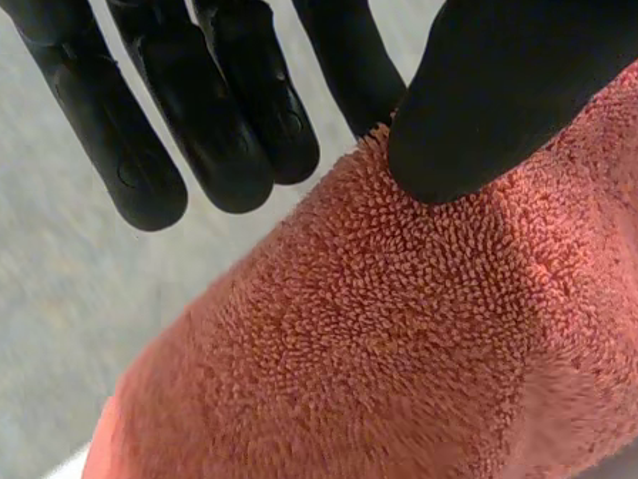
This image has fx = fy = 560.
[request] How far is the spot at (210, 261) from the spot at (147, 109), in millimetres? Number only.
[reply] 198
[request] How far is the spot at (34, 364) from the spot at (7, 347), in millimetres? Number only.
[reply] 35
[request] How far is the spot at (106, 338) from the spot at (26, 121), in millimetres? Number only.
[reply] 260
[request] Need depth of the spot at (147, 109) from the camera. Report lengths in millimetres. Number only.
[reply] 642
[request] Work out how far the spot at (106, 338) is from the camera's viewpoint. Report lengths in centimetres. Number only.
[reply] 65.0
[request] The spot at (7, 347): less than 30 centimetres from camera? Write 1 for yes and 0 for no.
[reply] 0
